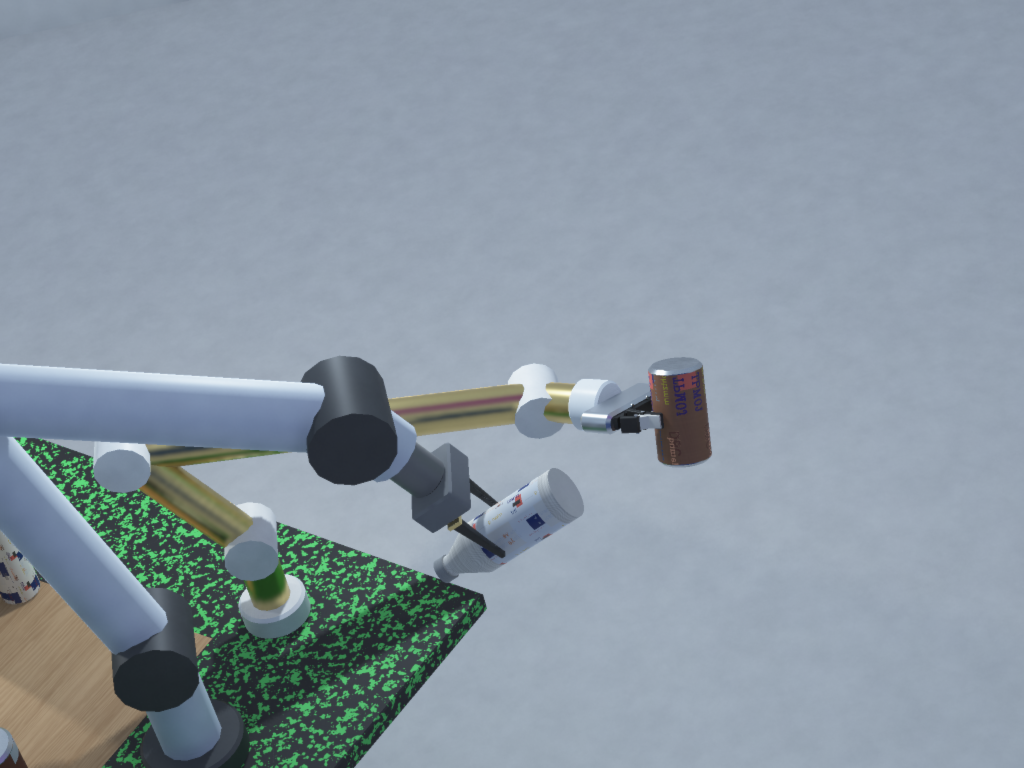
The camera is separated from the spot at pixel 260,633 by 2.59 metres.
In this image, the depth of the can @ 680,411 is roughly 2.47 metres.
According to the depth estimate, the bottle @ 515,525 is 2.30 metres from the camera.
